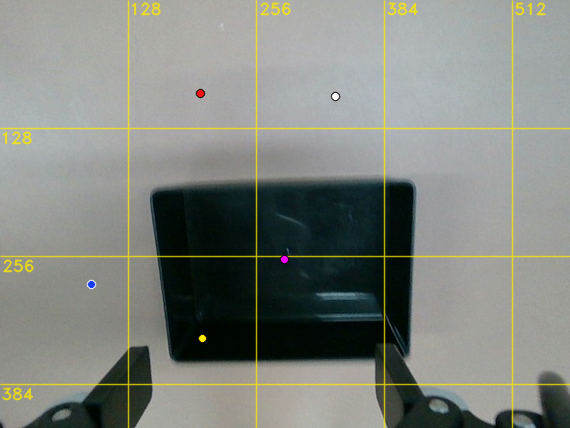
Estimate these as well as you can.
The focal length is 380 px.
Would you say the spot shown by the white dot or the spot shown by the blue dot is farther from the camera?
the spot shown by the blue dot
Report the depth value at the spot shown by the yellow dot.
55.4 centimeters
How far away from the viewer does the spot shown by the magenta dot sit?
57.9 centimeters
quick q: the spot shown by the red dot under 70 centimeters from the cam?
yes
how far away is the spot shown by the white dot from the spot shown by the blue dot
47.2 centimeters
